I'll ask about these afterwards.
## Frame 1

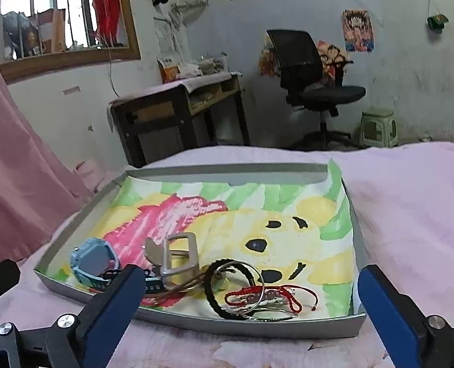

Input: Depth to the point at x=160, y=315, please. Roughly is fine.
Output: 0.18 metres
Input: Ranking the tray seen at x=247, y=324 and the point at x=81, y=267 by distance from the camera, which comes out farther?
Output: The point at x=81, y=267
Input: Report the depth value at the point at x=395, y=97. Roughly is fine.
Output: 1.72 metres
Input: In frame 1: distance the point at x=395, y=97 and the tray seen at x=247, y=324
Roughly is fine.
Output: 2.26 metres
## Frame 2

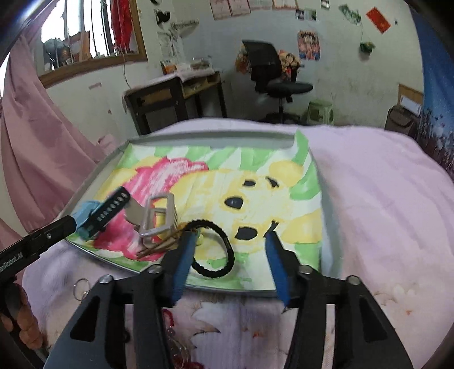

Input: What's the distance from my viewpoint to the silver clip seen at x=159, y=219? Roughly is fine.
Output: 0.19 metres
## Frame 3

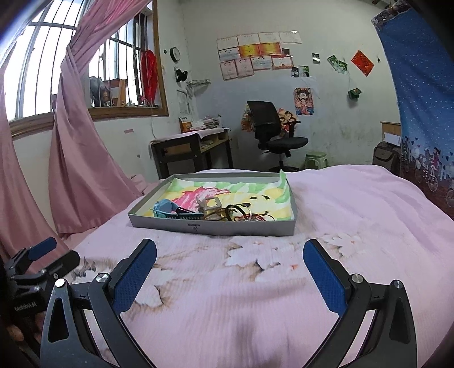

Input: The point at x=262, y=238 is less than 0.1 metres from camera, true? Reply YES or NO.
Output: NO
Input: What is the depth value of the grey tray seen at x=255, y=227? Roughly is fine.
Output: 0.29 metres
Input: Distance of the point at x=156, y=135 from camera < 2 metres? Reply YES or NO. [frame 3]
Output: YES
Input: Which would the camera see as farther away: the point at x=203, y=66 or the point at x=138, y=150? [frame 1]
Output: The point at x=203, y=66
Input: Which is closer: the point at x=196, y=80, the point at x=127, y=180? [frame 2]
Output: The point at x=127, y=180
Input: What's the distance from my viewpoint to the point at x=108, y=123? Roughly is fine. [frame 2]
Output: 0.74 metres
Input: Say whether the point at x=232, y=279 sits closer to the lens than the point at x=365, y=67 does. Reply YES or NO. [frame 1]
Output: YES
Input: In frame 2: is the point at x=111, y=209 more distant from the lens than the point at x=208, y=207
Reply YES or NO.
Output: NO
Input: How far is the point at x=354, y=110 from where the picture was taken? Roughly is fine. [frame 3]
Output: 1.73 metres
